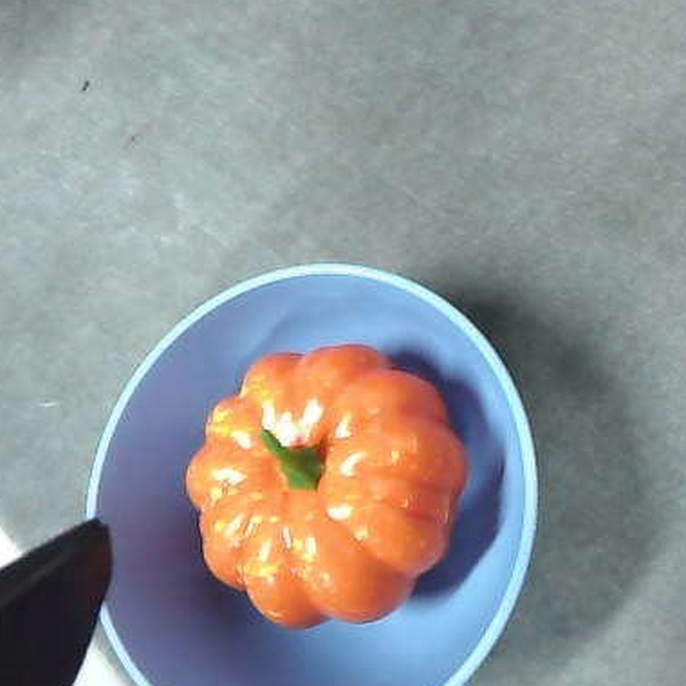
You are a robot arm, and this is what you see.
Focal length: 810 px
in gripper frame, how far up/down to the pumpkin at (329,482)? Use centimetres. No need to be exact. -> Move the gripper 4 centimetres down.
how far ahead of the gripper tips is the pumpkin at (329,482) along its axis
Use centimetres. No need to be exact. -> It's 9 centimetres.
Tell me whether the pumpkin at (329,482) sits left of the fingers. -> Yes.
